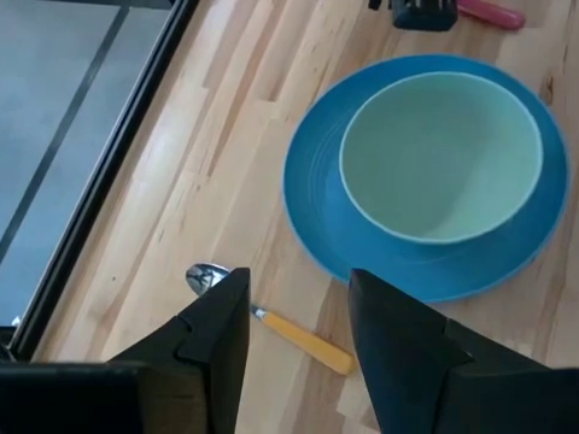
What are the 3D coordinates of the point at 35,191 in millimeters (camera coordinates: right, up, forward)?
(-1260, 129, 1865)

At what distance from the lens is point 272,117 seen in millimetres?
473

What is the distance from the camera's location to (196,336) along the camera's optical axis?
6.6 centimetres

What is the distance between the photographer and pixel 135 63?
1913 mm

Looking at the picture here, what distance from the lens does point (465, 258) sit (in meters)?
0.346

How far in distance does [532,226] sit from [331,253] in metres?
0.171

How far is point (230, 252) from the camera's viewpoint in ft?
1.416

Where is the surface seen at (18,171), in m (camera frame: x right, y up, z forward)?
(-1.405, 0.235, 1.944)

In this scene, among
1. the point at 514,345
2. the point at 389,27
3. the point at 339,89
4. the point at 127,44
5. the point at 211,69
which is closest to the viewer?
the point at 514,345

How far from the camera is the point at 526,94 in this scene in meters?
0.364

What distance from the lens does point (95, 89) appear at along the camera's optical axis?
1947 millimetres

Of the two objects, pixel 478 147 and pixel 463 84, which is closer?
pixel 463 84

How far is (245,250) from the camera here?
0.428 m

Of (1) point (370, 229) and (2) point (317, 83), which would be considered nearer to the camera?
(1) point (370, 229)

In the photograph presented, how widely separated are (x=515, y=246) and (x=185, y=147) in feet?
1.245

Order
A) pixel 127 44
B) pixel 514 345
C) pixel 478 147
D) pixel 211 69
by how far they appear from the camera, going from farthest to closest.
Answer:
pixel 127 44, pixel 211 69, pixel 478 147, pixel 514 345

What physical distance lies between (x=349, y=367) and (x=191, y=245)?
0.716 ft

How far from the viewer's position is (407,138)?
36.8cm

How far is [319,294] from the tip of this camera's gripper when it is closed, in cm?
28.7

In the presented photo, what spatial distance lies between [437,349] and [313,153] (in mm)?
366

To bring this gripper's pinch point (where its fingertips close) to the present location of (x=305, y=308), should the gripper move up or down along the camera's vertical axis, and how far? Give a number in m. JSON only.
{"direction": "down", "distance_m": 0.071}

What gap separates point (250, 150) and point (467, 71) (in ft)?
0.795

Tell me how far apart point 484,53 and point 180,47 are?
1.291ft

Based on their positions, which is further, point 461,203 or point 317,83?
point 317,83

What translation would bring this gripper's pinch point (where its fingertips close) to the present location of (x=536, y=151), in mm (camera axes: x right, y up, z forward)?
(177, 68, 185)

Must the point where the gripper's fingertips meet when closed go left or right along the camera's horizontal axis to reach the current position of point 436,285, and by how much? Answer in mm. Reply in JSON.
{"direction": "right", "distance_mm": 120}

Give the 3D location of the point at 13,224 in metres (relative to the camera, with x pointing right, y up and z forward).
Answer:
(-1.355, -0.038, 1.839)
